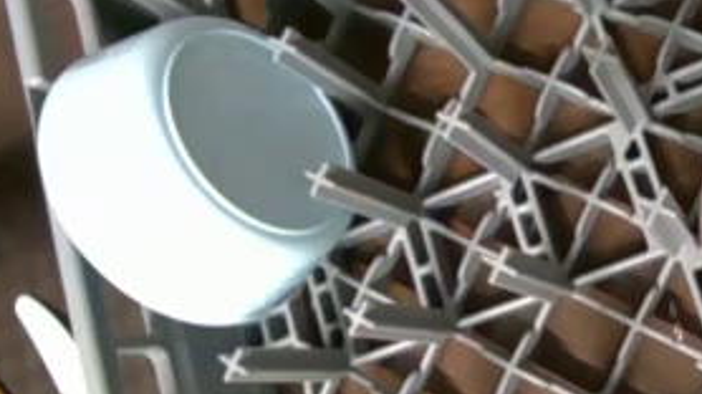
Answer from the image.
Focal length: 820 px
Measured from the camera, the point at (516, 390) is 333 millimeters away.
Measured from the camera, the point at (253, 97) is 319 millimeters away.
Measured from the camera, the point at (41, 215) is 480 millimeters away.
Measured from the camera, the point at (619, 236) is 323 millimeters away.
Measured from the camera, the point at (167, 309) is 307 millimeters away.
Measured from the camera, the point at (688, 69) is 313 millimeters away.
